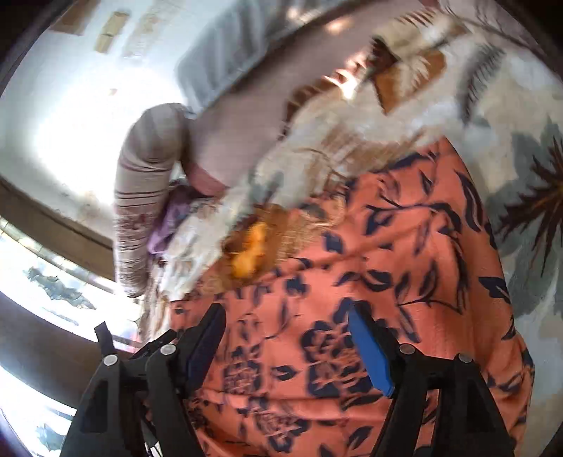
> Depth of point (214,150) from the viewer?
About 41.5 centimetres.
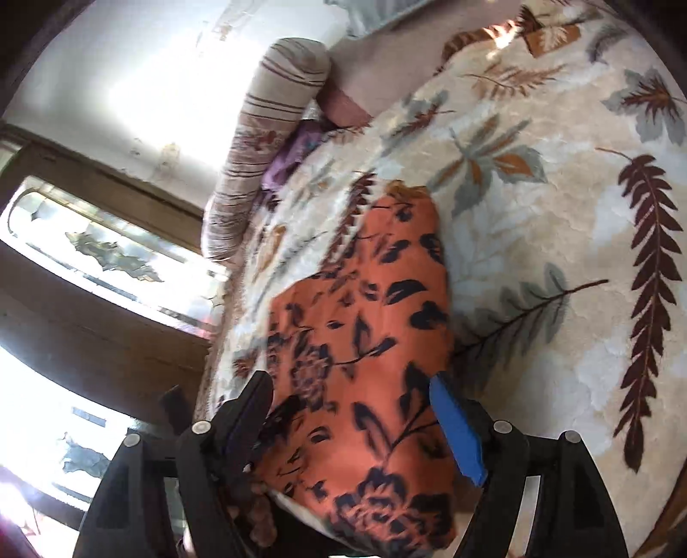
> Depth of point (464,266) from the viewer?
About 20.9 centimetres.
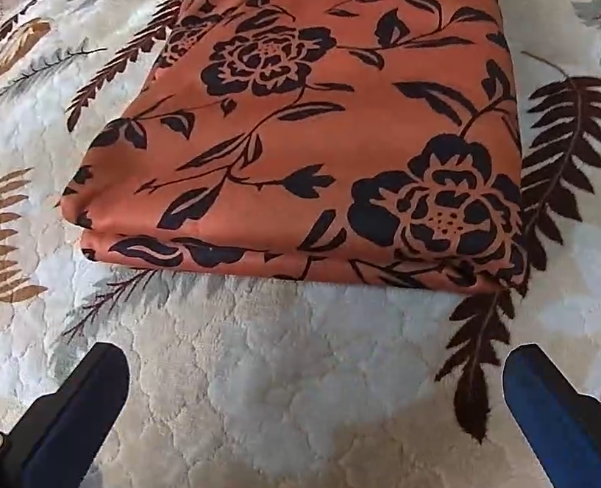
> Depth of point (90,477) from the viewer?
About 20.6 centimetres.
